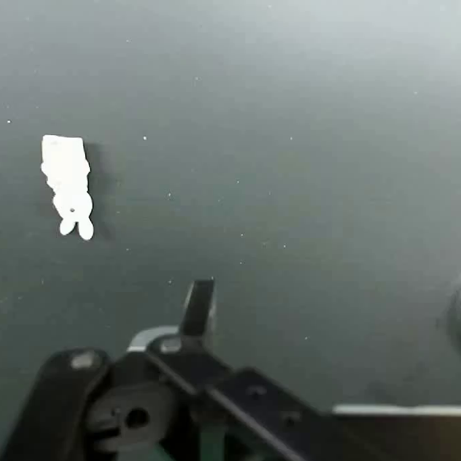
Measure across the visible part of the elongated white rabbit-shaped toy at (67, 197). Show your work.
Actual size ≈ 9.4 cm
Edges: (63, 137), (70, 232)
Apparent size = √((70 - 63)² + (232 - 137)²) = 95 px
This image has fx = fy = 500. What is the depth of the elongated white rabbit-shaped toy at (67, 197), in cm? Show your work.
Distance = focal length · actual size / apparent size = 500 · 9.4 / 95 = 49.5 cm
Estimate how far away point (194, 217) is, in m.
0.512
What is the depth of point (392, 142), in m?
0.522
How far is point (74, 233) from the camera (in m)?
0.495
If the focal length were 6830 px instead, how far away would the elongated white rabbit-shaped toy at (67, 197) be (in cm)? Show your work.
Distance = focal length · actual size / apparent size = 6830 · 9.4 / 95 = 675.8 cm
